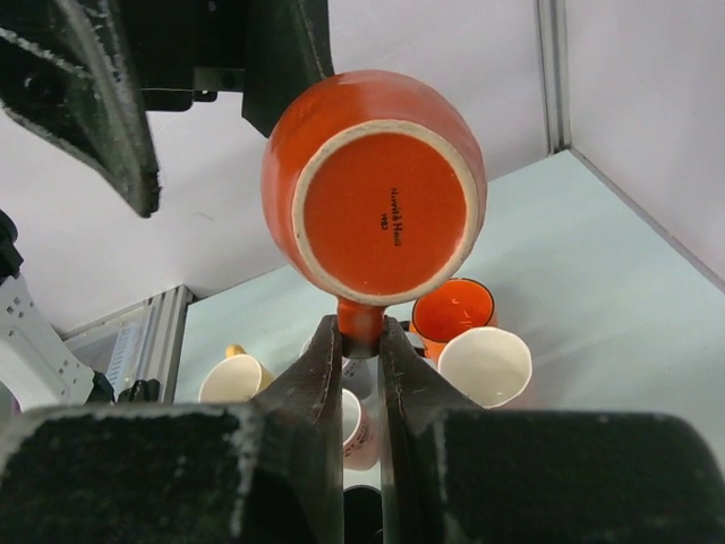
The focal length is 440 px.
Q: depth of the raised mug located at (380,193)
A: Around 8.9 centimetres.
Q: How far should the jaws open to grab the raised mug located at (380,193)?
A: Probably around 4.8 centimetres.
